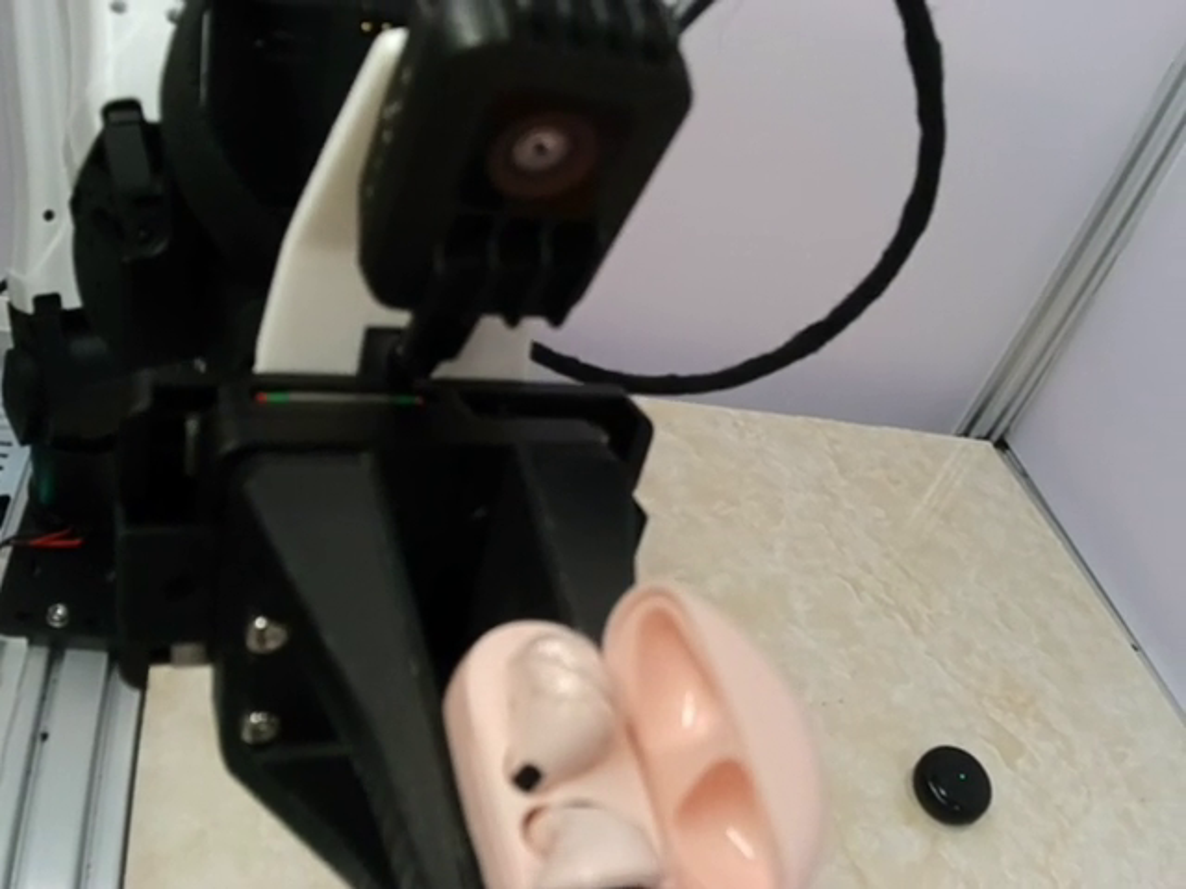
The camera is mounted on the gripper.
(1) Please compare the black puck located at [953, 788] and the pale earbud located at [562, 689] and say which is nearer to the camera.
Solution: The pale earbud.
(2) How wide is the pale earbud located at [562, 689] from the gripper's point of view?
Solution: 1.2 cm
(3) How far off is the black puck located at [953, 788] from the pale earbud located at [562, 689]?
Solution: They're about 47.9 cm apart.
